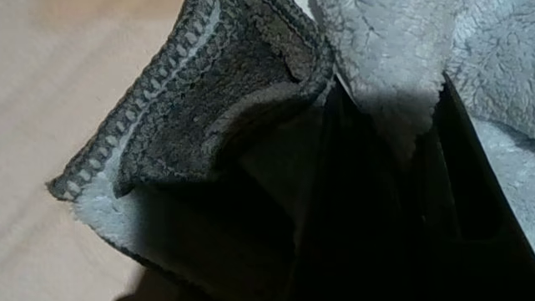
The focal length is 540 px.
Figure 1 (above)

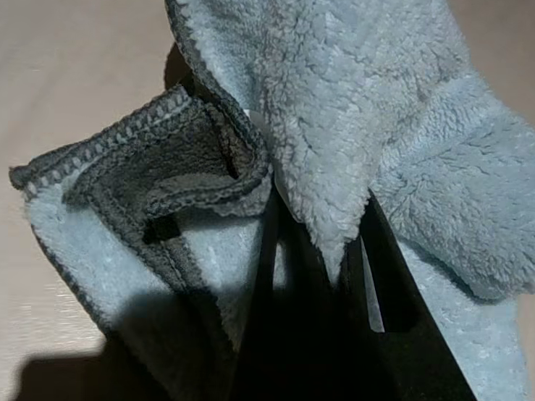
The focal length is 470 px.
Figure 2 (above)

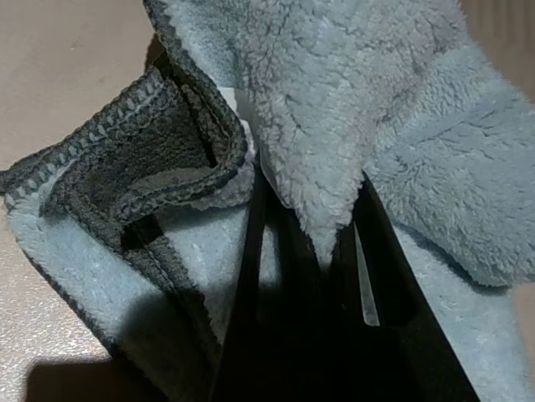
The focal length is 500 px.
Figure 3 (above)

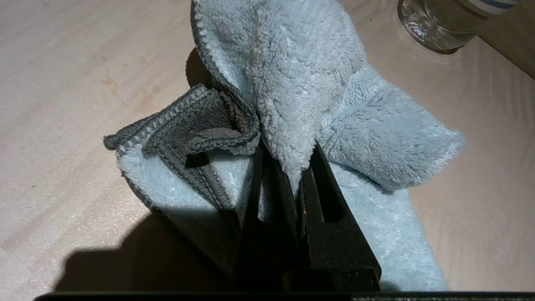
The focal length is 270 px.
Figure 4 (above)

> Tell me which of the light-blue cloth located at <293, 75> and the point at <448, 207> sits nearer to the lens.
light-blue cloth located at <293, 75>
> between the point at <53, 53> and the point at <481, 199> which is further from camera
point at <481, 199>
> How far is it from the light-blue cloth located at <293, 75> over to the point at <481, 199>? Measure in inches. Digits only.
5.9
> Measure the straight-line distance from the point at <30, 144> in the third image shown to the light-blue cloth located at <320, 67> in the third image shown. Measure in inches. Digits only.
3.4
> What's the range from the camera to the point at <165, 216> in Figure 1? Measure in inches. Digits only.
5.1
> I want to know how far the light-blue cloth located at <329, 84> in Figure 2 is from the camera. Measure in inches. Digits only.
4.0
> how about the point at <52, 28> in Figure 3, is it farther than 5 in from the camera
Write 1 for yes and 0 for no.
1
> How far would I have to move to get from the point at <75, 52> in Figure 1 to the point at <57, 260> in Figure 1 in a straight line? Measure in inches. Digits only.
1.9
